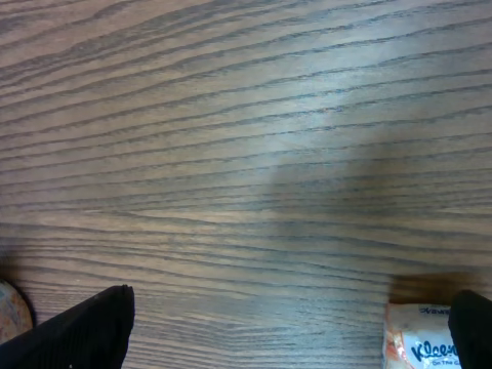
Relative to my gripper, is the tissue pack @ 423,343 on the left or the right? Confirmed: right.
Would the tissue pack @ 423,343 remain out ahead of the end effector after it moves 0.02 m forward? Yes
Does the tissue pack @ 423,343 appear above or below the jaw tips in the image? The tissue pack @ 423,343 appears below the jaw tips in the image.
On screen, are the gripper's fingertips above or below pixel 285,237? The gripper's fingertips appear below pixel 285,237 in the photo.
